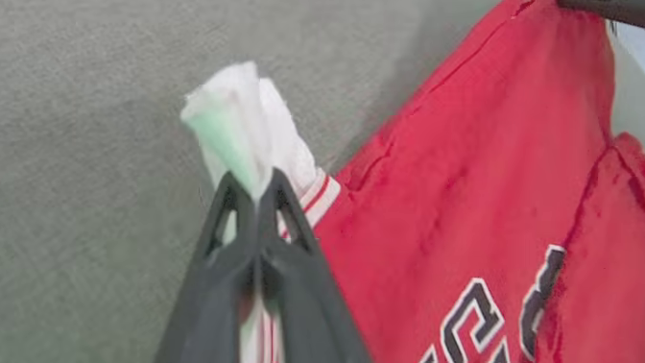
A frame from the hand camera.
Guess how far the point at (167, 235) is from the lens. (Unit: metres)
0.199 m.
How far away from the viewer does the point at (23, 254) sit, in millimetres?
170 mm.
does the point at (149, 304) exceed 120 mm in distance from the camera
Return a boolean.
True
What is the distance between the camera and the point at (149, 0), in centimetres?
23.0 cm.
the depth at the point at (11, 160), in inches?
7.1 in.
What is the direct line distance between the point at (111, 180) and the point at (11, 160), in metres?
0.041 m.
